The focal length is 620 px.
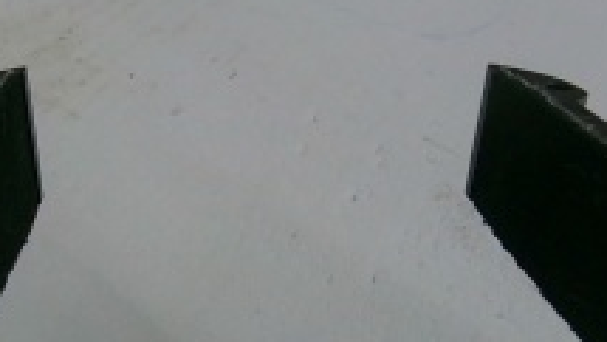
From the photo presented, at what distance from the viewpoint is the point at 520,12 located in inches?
12.44

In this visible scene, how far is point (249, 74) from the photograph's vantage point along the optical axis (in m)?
0.267

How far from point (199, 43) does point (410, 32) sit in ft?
0.327

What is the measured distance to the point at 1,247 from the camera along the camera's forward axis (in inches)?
3.57

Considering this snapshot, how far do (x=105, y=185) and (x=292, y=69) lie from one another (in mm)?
100

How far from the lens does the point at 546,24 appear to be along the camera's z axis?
0.311 metres

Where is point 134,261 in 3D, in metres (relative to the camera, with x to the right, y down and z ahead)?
(-0.055, 0.029, 0.196)

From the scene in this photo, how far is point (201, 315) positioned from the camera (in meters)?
0.185

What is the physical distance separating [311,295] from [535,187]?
0.104m

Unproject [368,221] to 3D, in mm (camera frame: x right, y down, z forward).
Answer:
(21, 17, 216)

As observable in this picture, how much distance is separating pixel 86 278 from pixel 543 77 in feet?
0.473

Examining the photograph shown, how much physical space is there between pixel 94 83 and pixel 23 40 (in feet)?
0.164

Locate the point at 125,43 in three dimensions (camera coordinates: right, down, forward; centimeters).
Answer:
(-8.3, -5.9, 27.5)

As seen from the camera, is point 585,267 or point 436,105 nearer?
point 585,267

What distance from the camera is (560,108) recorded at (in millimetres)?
97

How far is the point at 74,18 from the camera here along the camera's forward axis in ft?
0.941

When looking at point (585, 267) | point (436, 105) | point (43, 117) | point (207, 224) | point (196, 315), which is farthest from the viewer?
point (436, 105)

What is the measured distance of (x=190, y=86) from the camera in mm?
257

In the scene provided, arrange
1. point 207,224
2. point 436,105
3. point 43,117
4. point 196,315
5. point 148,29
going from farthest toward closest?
point 148,29
point 436,105
point 43,117
point 207,224
point 196,315

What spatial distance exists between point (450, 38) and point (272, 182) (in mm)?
125

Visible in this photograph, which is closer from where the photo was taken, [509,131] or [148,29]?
[509,131]

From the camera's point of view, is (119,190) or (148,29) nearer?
(119,190)

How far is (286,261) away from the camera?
20.2 centimetres
